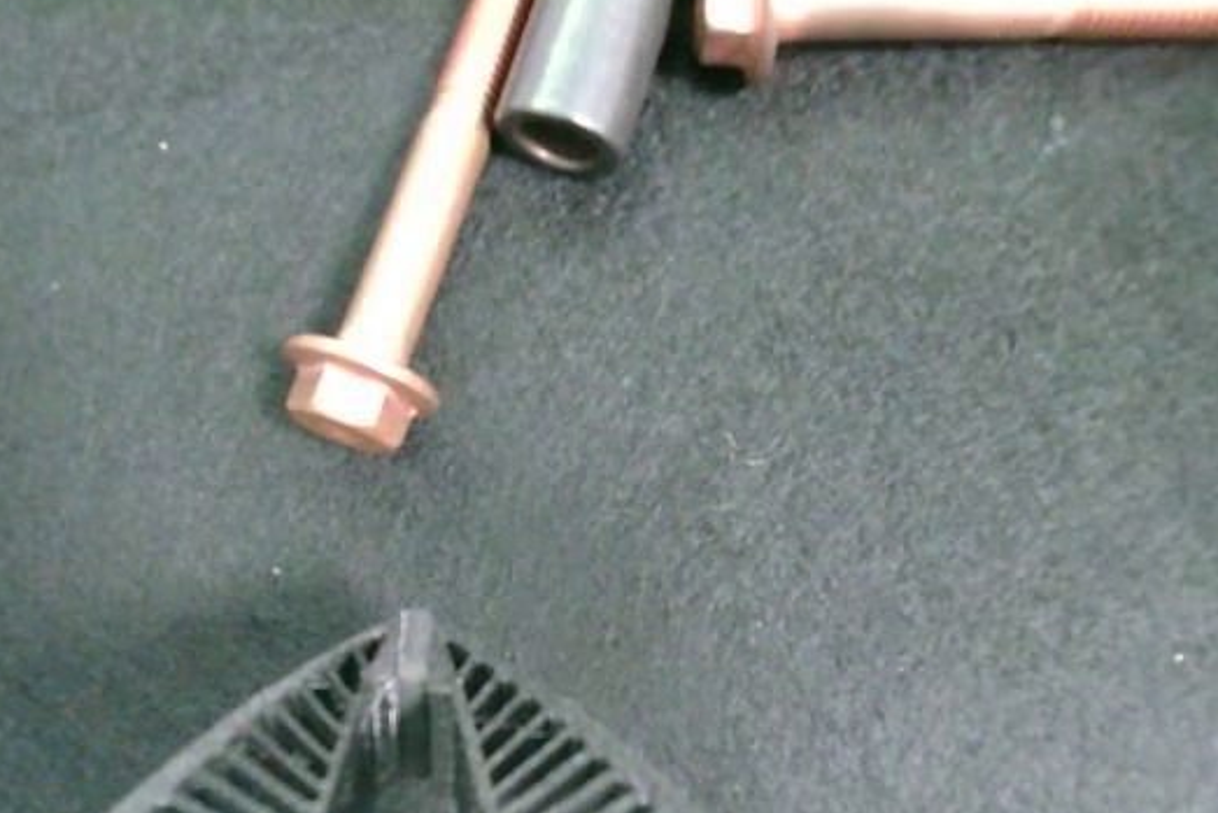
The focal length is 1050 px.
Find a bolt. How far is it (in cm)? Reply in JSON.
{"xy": [411, 241], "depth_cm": 13.6}
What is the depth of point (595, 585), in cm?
13.7
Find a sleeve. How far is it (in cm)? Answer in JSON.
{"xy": [581, 68], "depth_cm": 13.2}
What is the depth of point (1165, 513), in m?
0.130
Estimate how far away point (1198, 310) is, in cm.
13.2
